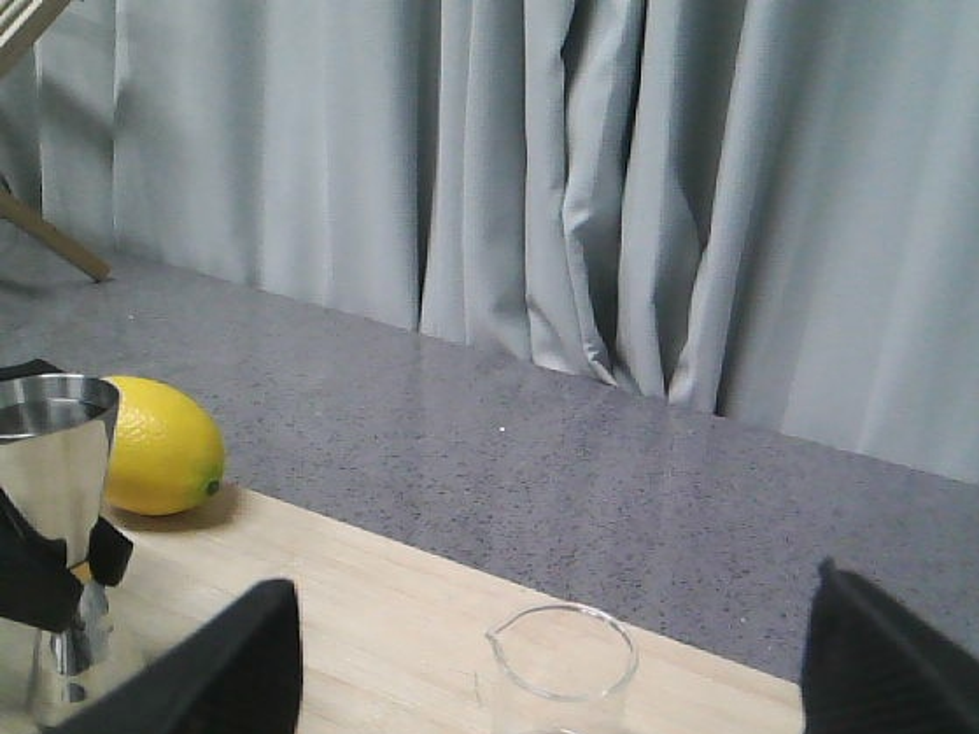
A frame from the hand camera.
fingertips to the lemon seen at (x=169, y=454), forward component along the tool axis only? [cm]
28

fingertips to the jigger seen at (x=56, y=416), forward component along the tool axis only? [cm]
18

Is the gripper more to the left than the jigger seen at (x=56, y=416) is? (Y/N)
N.

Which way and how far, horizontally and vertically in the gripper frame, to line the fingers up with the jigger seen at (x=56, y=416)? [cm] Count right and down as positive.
[-17, 4]

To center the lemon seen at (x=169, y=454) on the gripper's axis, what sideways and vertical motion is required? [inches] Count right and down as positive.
[-7, 4]

